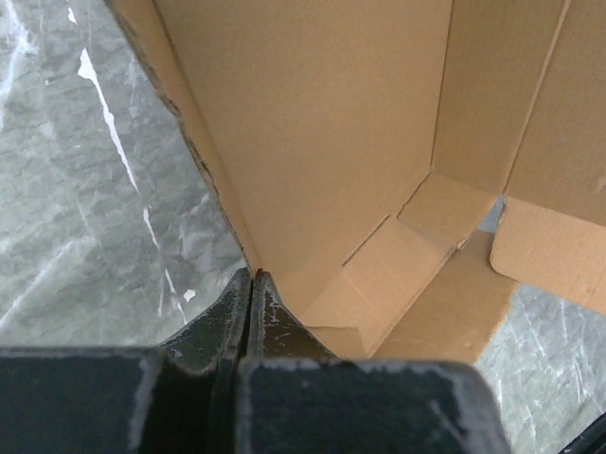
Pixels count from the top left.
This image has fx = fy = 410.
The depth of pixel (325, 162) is 21.9 centimetres.
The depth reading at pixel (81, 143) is 24.9 centimetres.
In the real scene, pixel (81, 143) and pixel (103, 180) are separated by 2.7 centimetres, point to point.
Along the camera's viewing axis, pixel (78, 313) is 23.3 centimetres out.
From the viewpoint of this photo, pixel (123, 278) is 24.7 centimetres away.
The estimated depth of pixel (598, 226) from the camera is 27.7 centimetres.
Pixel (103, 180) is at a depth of 25.1 centimetres.
